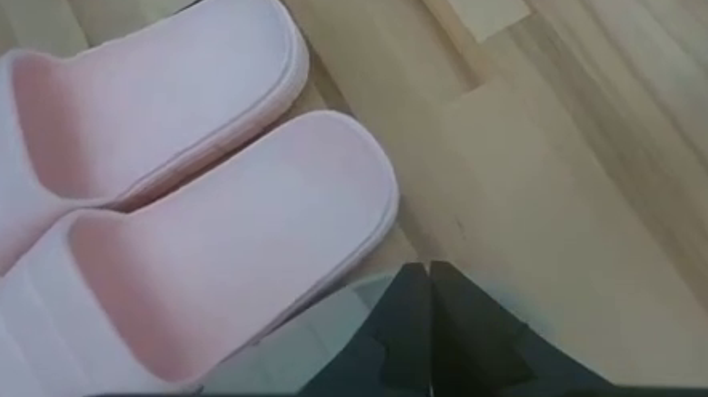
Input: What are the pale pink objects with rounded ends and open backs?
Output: They are a pair of slide sandals.
Input: What's the as-the-crow-flies distance from the pink slides seen at (x=128, y=188) to pixel (x=497, y=36)? I need it in m. Return JSON.
Output: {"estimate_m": 0.239}
Input: Is the pink slides seen at (x=128, y=188) at less than 0.1 metres from the camera? Return JSON.
Output: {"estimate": false}
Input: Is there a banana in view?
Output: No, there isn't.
Input: pixel (x=34, y=364) vs pixel (x=703, y=301), which is further away
Return JSON.
Output: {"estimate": "pixel (x=703, y=301)"}
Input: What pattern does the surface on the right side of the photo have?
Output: Wood grain in joined planks.
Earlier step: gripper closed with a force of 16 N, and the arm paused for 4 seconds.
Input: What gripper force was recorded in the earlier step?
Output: The recorded gripper force was 16 N.
